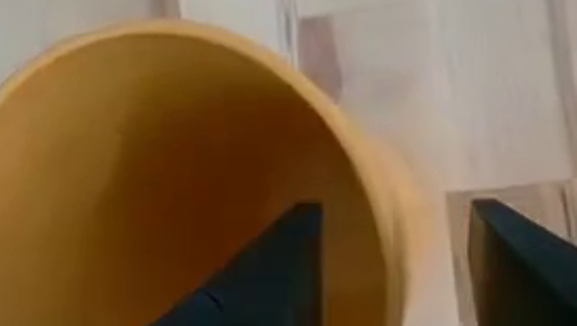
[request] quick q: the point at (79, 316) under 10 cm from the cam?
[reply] No.
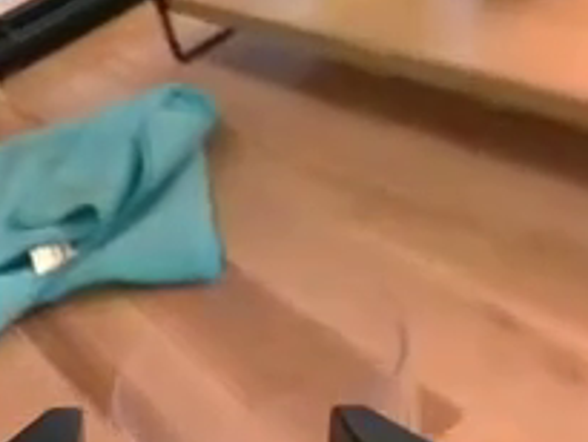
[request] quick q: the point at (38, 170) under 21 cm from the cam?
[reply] No.
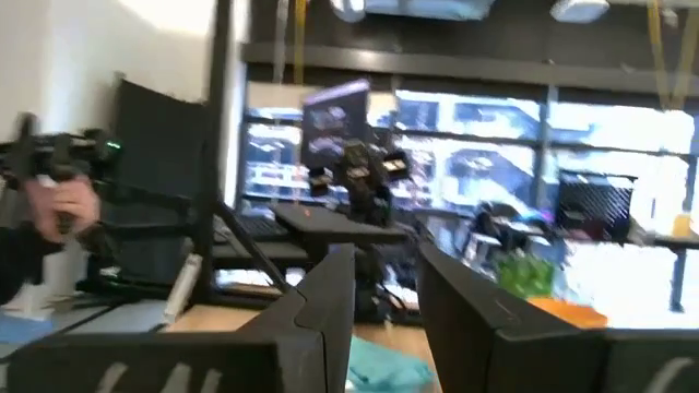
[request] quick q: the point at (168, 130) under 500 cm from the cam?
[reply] Yes.
